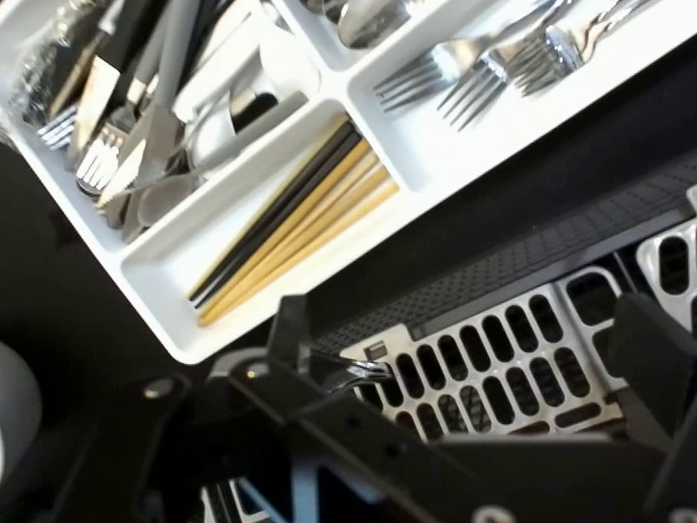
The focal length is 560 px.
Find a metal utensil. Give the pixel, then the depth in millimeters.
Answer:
[364,371], 298 millimeters

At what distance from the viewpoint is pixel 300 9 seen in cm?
36.6

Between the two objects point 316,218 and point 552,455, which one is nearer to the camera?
point 552,455

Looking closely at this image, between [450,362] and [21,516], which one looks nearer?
[450,362]

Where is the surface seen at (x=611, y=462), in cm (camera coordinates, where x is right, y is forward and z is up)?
(4.2, 9.0, -3.2)

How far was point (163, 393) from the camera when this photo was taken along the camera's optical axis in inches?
4.20

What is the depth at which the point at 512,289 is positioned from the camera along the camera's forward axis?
27.2 centimetres

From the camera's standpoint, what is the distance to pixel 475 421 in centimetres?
27.6

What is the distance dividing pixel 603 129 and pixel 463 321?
0.178m

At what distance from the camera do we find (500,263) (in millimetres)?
339

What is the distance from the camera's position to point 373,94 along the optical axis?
14.67 inches

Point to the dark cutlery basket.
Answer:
(501,364)

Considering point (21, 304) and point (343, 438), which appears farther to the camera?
point (21, 304)

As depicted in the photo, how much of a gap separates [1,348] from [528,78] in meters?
0.484

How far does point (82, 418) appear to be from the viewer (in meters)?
0.532

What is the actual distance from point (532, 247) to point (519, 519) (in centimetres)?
29.0

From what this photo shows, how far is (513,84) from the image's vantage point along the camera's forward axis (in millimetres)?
357

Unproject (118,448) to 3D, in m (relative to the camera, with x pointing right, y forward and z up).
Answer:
(-0.037, 0.092, -0.031)

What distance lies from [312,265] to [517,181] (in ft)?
0.516
